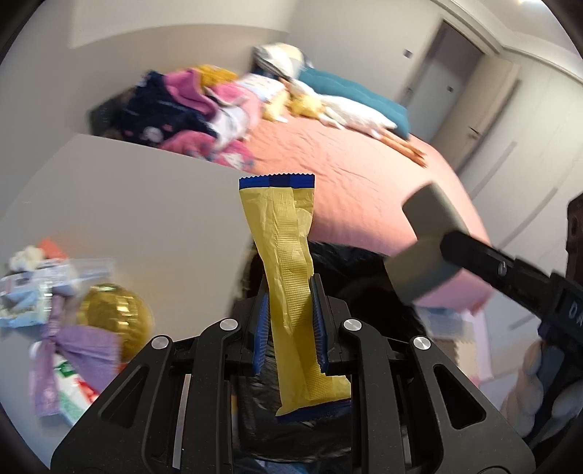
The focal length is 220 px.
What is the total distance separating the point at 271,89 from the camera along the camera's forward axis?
115.5 centimetres

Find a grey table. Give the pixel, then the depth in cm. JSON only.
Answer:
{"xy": [127, 204], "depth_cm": 24.6}

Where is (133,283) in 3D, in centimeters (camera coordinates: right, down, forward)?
(-17.1, 5.6, 19.3)

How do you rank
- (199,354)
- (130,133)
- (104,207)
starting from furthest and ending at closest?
(130,133)
(104,207)
(199,354)

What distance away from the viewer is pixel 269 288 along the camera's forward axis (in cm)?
10.0

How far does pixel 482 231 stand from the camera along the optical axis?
108.0 centimetres

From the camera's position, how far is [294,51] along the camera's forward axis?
137.4 cm

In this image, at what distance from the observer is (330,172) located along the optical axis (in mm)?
927

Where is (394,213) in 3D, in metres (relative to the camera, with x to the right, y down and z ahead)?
(0.440, -0.082, 0.896)

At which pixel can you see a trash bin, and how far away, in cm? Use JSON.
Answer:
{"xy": [350, 263], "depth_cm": 44.1}

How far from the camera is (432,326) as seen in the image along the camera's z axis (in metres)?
1.09

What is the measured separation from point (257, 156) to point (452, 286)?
3.763 feet

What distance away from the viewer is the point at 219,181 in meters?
0.32

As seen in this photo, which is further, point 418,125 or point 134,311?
point 418,125

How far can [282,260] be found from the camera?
10.3 centimetres

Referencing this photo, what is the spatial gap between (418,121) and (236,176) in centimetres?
399.7

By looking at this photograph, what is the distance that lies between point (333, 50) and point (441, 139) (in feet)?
5.93

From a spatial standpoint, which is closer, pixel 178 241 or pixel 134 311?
pixel 134 311

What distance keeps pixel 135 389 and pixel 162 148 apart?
488 millimetres

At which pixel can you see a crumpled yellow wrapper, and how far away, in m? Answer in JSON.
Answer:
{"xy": [287, 263], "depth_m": 0.103}

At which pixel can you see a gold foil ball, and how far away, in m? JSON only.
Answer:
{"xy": [116, 314], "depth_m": 0.141}
